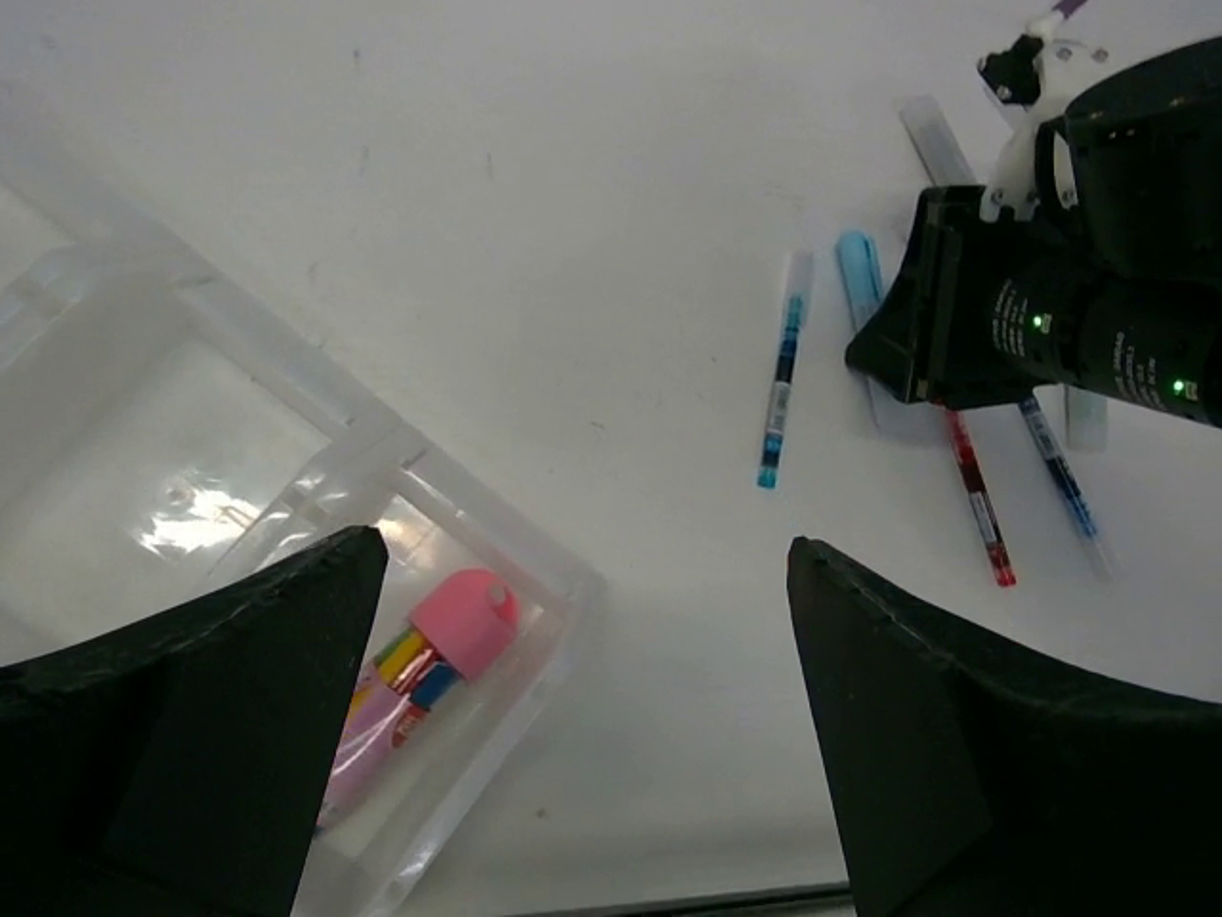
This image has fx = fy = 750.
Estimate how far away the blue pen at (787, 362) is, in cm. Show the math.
True size ≈ 14.3 cm
Endpoints: (769, 489), (803, 252)
Size in pixels = √((803 - 769)² + (489 - 252)²) = 239 px
Distance = focal length × true size / size in pixels = 750 × 14.3 / 239 = 44.9 cm
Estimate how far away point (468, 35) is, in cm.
41.0
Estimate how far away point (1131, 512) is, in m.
0.471
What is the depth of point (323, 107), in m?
0.385
